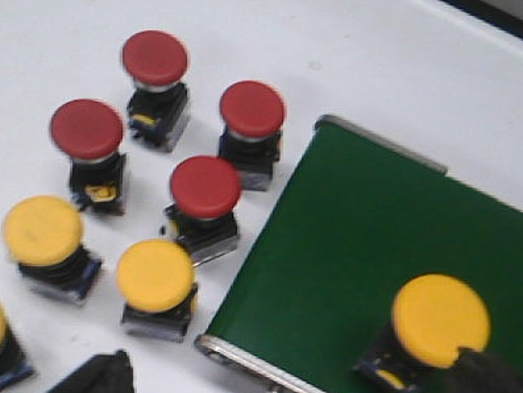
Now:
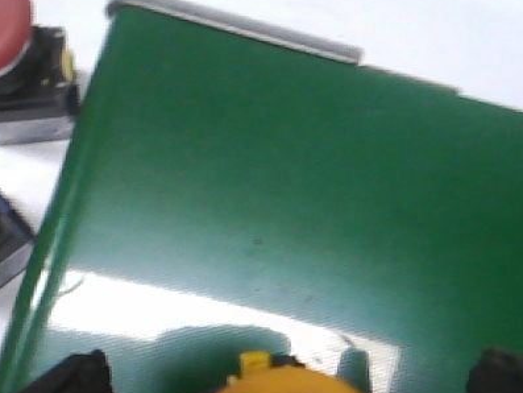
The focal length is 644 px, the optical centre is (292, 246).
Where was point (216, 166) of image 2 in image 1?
[363, 206]
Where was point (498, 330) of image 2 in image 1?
[501, 321]
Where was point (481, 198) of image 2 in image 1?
[500, 253]
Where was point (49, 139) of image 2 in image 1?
[251, 188]
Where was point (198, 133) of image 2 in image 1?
[356, 188]
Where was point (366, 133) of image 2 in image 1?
[443, 207]
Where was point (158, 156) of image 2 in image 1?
[334, 194]
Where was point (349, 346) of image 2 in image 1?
hidden
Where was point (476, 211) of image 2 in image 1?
[496, 259]
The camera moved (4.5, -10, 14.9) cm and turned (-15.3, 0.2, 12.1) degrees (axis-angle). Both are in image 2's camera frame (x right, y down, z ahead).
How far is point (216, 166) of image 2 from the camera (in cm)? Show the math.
Match in image 1: (363, 206)
Lens distortion: small
With the camera's turn undone = (363, 206) rotated by (15.3, -0.2, -12.1) degrees = (335, 12)
Disparity in y = 12 - 166 = -154 px
Pixels from centre = 12 - 246 = -234 px
Depth = (focal length * move down - pixels from centre * move ahead) / disparity = (644 * (-10) - (-234) * 14.9) / (-154) = (-6440 - (-3486.6)) / (-154) = -2953.4 / (-154) = 19.2 cm
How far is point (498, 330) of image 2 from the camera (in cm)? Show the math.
Match in image 1: (501, 321)
Lens distortion: small
With the camera's turn undone = (501, 321) rotated by (15.3, -0.2, -12.1) degrees = (494, 103)
Disparity in y = 103 - 330 = -227 px
Pixels from centre = 103 - 246 = -143 px
Depth = (focal length * move down - pixels from centre * move ahead) / disparity = (644 * (-10) - (-143) * 14.9) / (-227) = (-6440 - (-2130.7)) / (-227) = -4309.3 / (-227) = 19.0 cm
